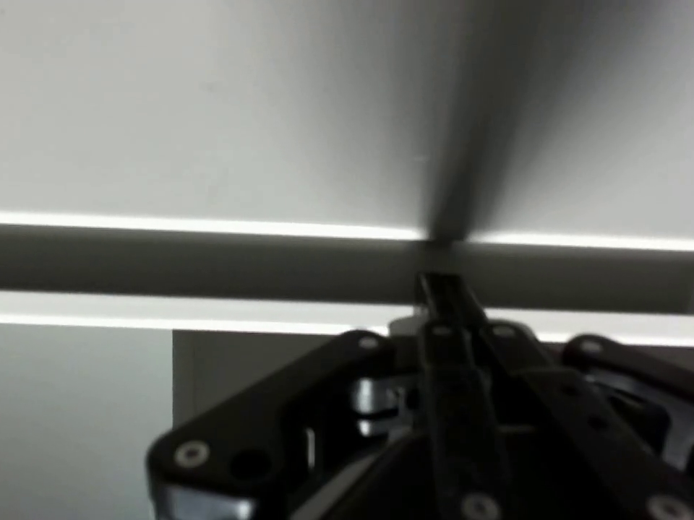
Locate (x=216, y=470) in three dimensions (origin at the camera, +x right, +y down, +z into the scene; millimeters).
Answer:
(-21, 33, 83)

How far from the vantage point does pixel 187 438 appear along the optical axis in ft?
0.291

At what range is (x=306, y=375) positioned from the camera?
107 millimetres

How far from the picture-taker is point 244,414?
0.095 meters

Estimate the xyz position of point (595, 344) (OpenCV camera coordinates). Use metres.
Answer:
(0.057, 0.019, 0.122)

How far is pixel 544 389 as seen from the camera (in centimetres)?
10.0

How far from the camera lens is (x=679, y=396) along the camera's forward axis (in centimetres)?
10.6

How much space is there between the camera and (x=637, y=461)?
0.079 meters

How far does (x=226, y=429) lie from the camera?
0.091 meters

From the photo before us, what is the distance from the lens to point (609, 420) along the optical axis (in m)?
0.091

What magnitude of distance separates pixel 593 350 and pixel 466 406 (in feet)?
0.144

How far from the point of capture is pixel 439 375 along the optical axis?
10.2cm

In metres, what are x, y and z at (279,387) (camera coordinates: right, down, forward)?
(-0.013, 0.025, 0.103)
